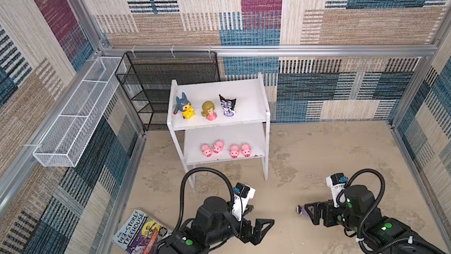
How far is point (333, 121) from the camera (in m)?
1.269
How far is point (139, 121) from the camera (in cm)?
122.8
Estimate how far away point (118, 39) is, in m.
0.935
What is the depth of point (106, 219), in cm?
98.3
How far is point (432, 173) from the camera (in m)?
1.027
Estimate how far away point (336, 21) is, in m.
0.906
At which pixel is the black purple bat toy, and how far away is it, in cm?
(227, 105), 74.6 cm
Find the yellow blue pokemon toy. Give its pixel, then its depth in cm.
(183, 105), 75.0 cm
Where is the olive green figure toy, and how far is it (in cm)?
(208, 106), 75.2 cm
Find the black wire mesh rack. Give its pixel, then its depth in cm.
(147, 77), 106.4 cm
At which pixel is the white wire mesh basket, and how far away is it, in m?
(63, 143), 0.717 m
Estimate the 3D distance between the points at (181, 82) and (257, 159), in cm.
36.5
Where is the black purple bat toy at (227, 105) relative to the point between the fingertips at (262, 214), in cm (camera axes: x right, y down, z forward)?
-9.8, -31.5, -3.3
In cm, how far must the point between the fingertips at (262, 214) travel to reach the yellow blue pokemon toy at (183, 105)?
38.7
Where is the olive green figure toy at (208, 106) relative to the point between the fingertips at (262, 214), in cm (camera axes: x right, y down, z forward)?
-15.5, -31.2, -2.7
